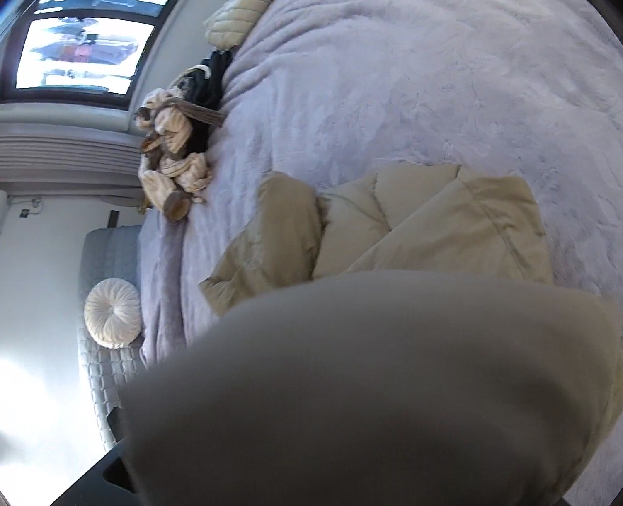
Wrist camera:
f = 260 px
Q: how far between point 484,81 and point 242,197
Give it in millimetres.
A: Around 413 millimetres
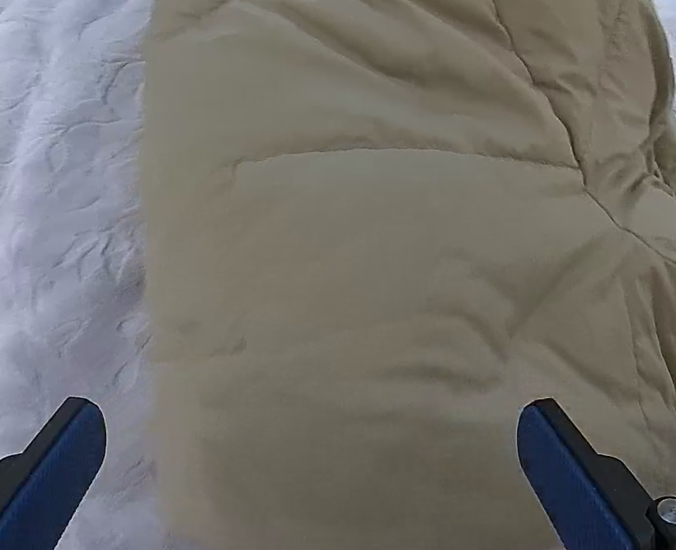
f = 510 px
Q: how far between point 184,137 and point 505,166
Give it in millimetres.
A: Around 122 millimetres
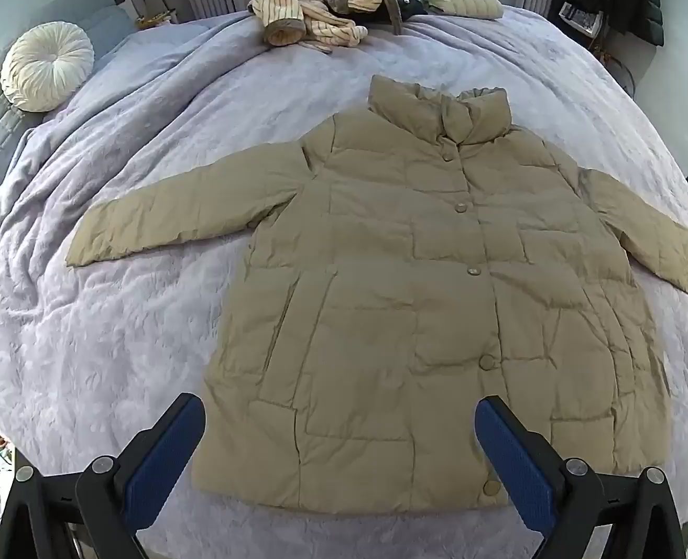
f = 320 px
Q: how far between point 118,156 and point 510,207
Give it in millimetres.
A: Around 723 millimetres
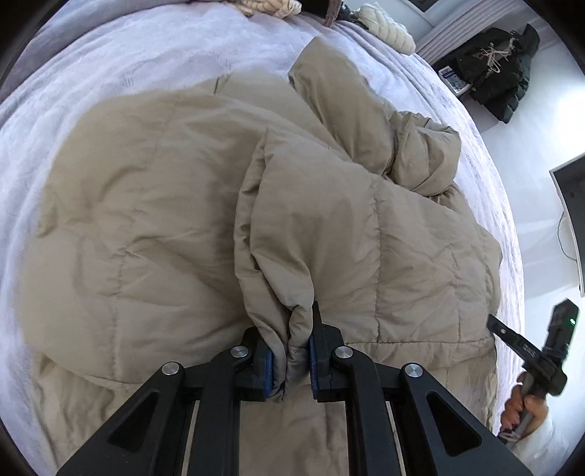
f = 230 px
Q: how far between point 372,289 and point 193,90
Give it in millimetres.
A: Around 153 millimetres
